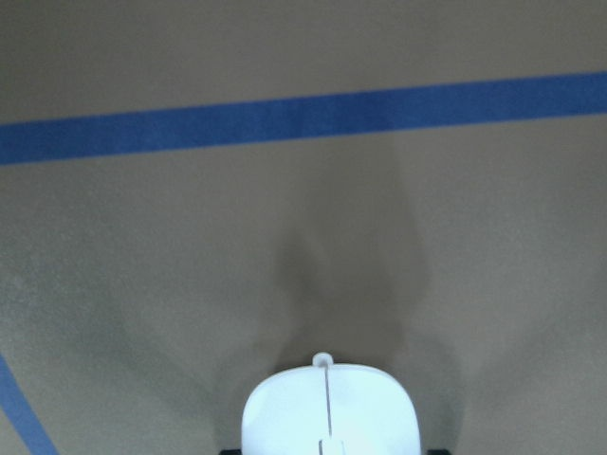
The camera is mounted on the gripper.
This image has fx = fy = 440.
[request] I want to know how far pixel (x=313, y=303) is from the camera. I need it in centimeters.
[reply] 13.3 centimeters
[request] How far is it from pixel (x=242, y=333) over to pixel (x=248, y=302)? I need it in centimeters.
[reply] 1.2 centimeters
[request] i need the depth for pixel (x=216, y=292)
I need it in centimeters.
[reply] 13.0 centimeters
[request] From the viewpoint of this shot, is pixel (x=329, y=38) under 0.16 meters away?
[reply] yes
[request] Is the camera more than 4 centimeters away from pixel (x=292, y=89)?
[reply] yes
